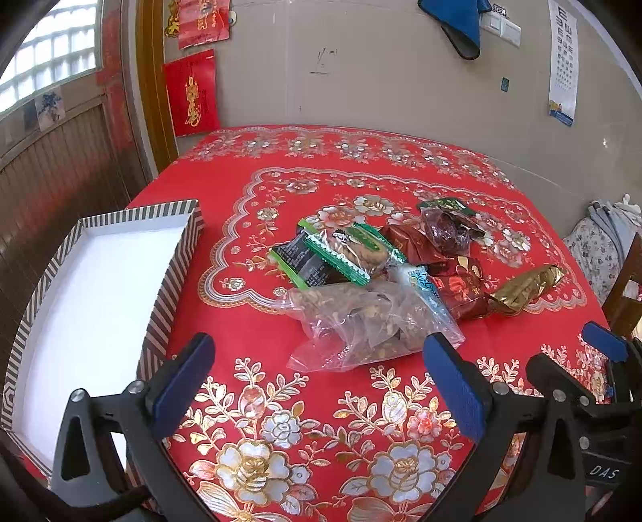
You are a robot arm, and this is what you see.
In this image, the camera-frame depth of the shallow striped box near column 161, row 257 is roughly 23.9 cm.
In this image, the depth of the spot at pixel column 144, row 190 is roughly 35.1 cm.
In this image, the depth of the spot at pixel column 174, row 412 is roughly 6.4 cm.
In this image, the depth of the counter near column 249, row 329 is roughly 19.3 cm.
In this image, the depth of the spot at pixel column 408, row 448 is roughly 13.0 cm.
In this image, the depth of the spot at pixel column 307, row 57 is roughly 47.0 cm.
